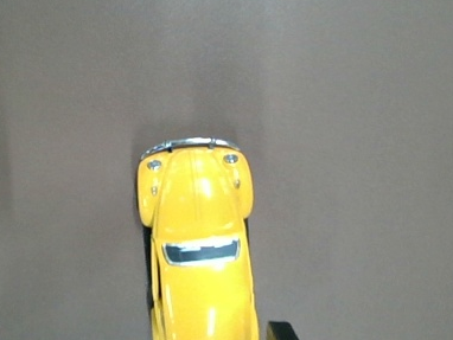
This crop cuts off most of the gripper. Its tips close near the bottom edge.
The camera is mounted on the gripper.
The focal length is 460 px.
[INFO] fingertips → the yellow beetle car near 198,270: 1.3 inches
